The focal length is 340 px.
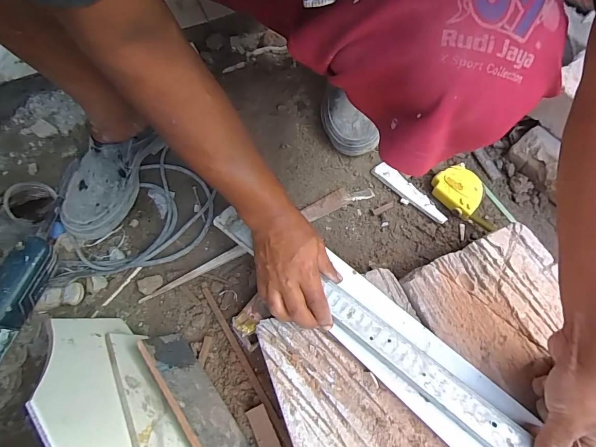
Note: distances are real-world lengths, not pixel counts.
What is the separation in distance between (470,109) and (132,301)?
1.653 feet

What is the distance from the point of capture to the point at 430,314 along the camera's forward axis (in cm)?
44.3

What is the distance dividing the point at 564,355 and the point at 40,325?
2.108ft

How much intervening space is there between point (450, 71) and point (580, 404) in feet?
1.01

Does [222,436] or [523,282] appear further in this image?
[523,282]

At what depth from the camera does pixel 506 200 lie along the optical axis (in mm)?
597

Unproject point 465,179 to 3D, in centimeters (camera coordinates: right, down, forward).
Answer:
(27.7, -7.4, 58.5)

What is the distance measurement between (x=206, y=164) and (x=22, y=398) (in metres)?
0.42

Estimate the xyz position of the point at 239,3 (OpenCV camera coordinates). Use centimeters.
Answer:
(-6.9, -25.7, 39.4)

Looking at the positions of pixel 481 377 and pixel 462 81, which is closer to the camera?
pixel 462 81

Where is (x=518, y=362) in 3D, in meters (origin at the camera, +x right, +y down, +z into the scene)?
(0.256, 0.162, 0.416)

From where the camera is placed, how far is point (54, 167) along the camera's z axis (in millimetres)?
611

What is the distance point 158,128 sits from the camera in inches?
13.16

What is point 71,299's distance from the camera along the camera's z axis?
493 millimetres

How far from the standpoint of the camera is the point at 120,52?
0.27 m

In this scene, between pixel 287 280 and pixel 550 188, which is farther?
pixel 550 188

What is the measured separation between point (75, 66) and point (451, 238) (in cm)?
59.7

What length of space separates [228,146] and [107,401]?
30.9 cm

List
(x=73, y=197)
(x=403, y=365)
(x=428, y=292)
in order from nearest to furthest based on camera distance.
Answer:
(x=403, y=365), (x=428, y=292), (x=73, y=197)

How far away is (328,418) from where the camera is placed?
1.264 ft

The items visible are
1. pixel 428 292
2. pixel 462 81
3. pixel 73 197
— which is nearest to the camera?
pixel 462 81

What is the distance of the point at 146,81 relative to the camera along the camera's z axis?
28.9cm

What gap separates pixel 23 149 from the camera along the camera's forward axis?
0.61 m
